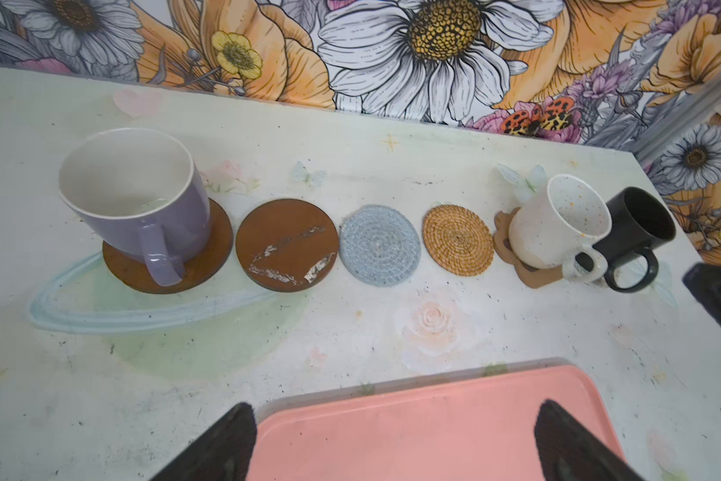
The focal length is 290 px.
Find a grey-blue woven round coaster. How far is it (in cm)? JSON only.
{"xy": [380, 246], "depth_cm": 36.7}
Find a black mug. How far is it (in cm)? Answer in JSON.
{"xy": [632, 228], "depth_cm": 37.2}
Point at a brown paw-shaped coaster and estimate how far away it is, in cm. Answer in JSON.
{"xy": [532, 272], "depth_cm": 41.5}
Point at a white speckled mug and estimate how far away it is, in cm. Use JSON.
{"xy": [555, 221], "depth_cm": 34.1}
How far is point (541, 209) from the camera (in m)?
0.355
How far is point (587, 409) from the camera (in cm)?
34.4
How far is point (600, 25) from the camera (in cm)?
44.7
